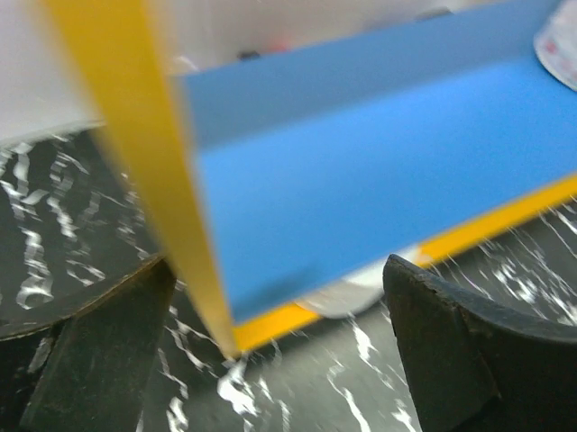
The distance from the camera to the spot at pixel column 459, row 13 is 35.4 centimetres.
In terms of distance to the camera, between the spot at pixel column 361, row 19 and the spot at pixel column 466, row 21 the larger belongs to the spot at pixel column 361, row 19.
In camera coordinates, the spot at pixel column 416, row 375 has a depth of 11.4 centimetres.
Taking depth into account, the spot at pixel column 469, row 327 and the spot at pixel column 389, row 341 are 28.2 centimetres apart.
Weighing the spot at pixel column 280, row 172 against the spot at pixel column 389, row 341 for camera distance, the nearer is the spot at pixel column 280, row 172.
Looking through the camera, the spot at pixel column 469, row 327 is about 8.1 centimetres away.
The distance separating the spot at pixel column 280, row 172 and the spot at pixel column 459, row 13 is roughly 27.4 centimetres.
